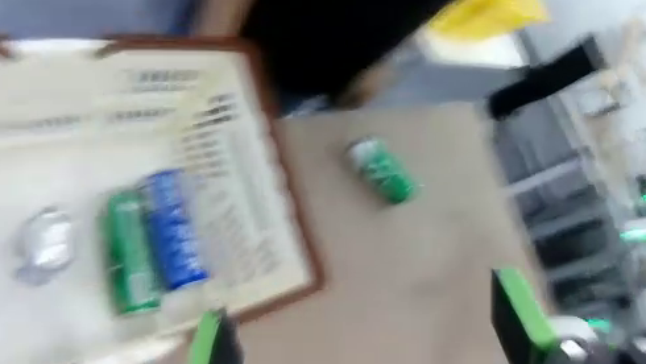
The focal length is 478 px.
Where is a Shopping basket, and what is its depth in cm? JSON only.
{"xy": [120, 328], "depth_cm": 44.8}
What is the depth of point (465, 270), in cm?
95.9
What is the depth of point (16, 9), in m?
1.195
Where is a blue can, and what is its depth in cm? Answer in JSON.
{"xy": [171, 231], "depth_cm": 49.2}
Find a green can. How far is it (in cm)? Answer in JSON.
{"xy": [124, 251], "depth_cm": 44.9}
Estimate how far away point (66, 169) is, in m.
0.479
